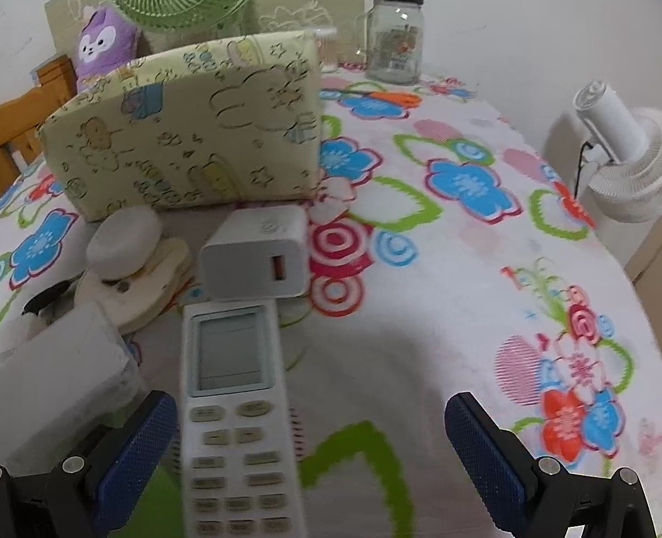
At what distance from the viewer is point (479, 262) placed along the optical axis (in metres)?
0.187

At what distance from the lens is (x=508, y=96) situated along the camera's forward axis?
0.546 meters

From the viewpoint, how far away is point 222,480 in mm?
93

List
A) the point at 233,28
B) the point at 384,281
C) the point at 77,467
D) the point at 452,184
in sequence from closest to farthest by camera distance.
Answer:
the point at 77,467
the point at 384,281
the point at 452,184
the point at 233,28

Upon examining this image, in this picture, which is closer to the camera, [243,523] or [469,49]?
[243,523]

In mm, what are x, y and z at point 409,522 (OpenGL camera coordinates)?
(33, -98, -98)

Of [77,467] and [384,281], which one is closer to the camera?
[77,467]

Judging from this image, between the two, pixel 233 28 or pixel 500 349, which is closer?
pixel 500 349

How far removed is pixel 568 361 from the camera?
5.58 inches

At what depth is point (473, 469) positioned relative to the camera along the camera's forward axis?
81 mm

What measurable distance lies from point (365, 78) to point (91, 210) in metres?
0.404

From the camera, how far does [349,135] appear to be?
29.2cm

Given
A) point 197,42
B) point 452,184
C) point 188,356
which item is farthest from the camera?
point 197,42

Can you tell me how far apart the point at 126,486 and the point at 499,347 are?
167 mm

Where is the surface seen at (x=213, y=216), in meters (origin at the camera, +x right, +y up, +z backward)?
(-0.080, 0.037, -0.215)

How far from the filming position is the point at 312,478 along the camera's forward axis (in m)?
0.111

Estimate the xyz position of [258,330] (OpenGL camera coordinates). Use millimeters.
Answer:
(-31, -26, -136)

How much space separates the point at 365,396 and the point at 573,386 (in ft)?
0.379

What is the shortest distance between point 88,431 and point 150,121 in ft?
0.559

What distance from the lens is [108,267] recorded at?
0.535ft

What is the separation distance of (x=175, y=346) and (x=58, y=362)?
0.062 metres

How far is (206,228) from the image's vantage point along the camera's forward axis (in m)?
0.208

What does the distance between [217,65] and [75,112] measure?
0.161 m
